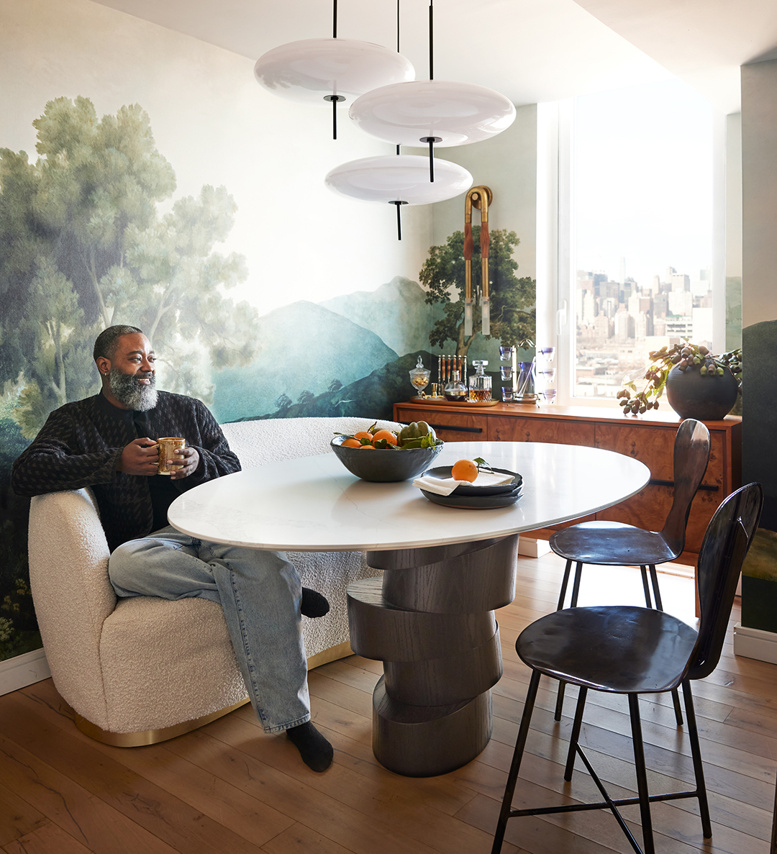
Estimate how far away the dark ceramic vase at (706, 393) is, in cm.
302.7
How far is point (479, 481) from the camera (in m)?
1.813
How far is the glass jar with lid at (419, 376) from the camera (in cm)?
421.5
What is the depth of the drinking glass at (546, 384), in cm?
405.1
